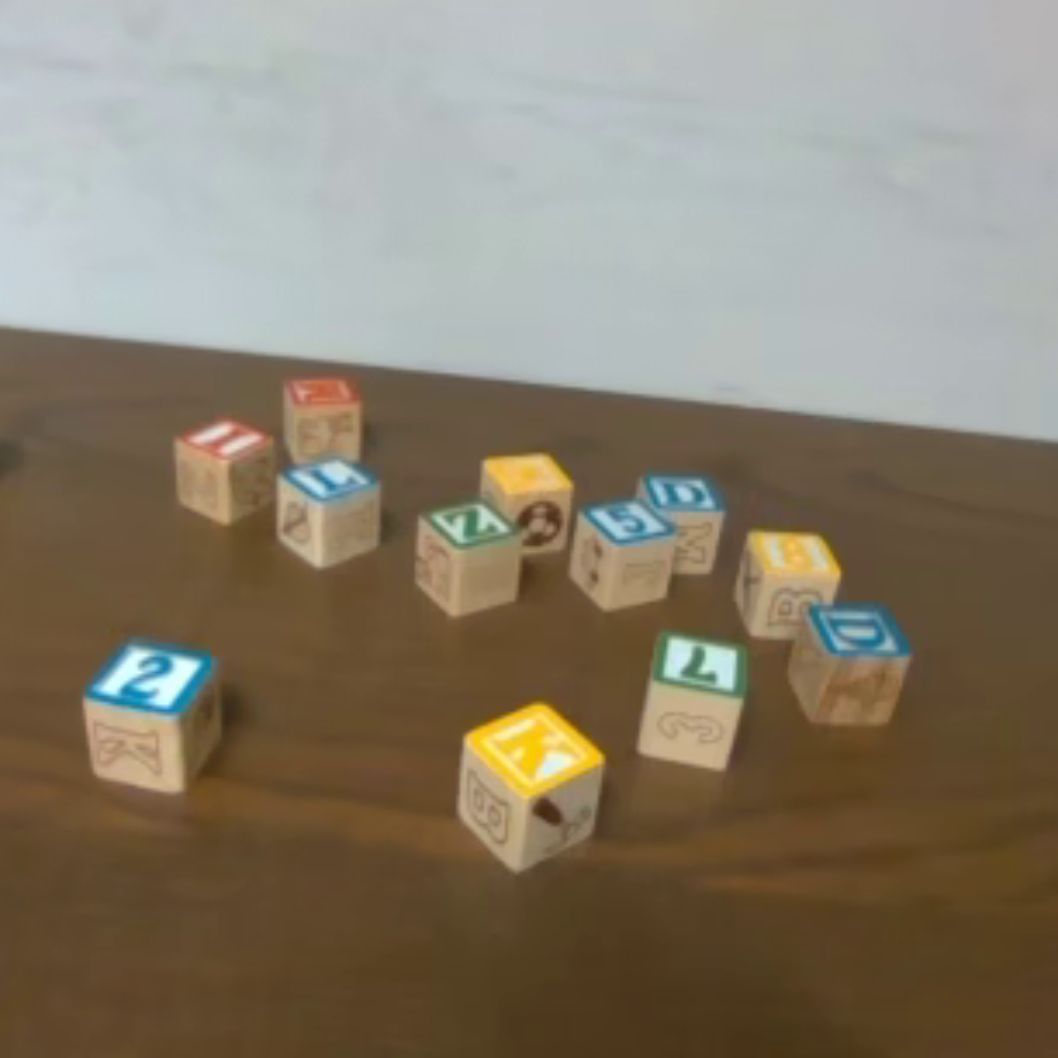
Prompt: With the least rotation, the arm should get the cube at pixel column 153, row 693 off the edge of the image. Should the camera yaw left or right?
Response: right

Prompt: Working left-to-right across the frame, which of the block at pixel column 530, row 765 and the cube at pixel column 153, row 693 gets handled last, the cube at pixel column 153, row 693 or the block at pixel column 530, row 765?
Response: the block

